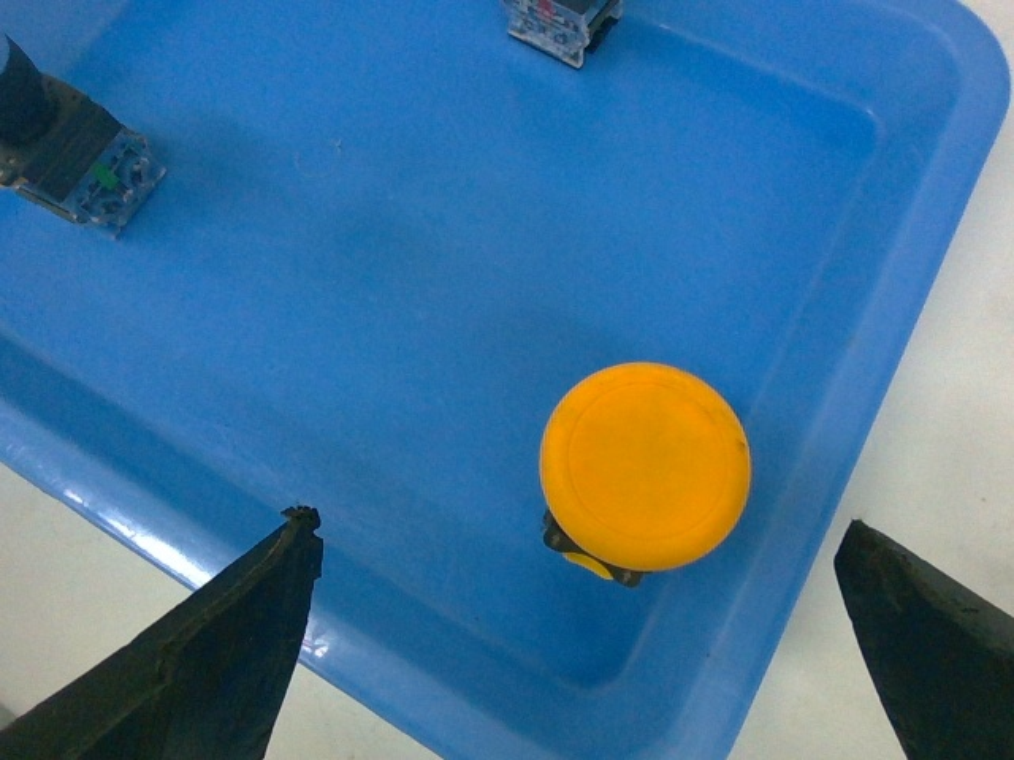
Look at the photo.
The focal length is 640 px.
Operator: will need to grip the yellow cap at column 645, row 463, how wide is it
Round it. Tell me briefly.
Robot: Maybe 4 cm.
Operator: the depth at the yellow cap at column 645, row 463? Round it. Tell me briefly.
Robot: Roughly 12 cm.
